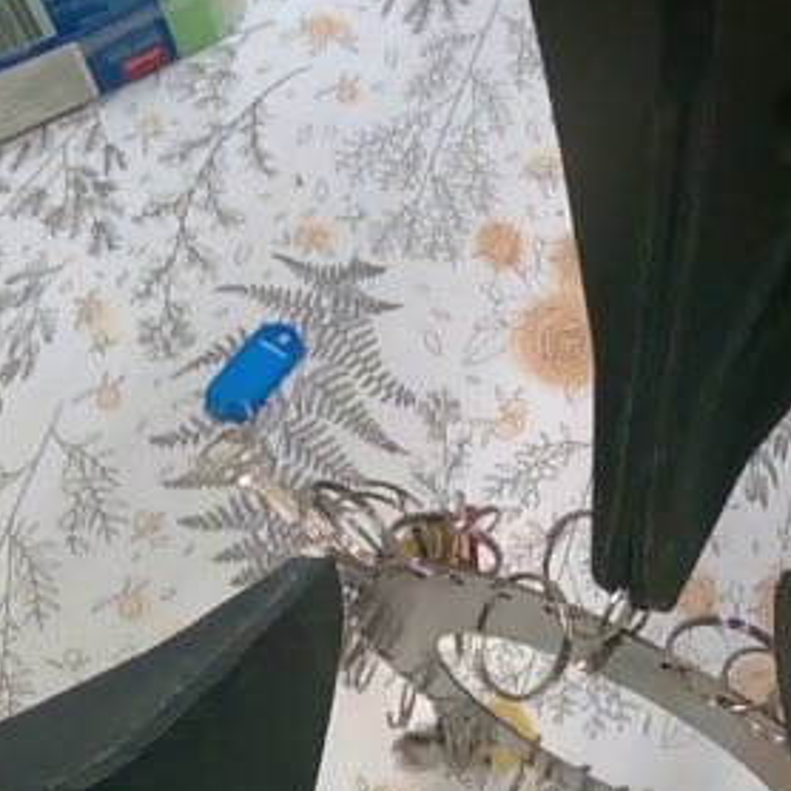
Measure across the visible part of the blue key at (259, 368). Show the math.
Real size: about 5.0 cm
Edges: (211, 416), (298, 330)
Apparent size = sqrt((298 - 211)^2 + (416 - 330)^2) = 122 px
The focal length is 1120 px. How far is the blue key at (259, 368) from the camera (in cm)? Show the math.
Distance = focal length * real size / apparent size = 1120 * 5.0 / 122 = 45.9 cm
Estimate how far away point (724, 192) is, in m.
0.14
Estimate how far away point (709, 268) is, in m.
0.15
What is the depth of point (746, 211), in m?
0.14
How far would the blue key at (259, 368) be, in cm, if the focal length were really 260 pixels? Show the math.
Distance = focal length * real size / apparent size = 260 * 5.0 / 122 = 10.7 cm
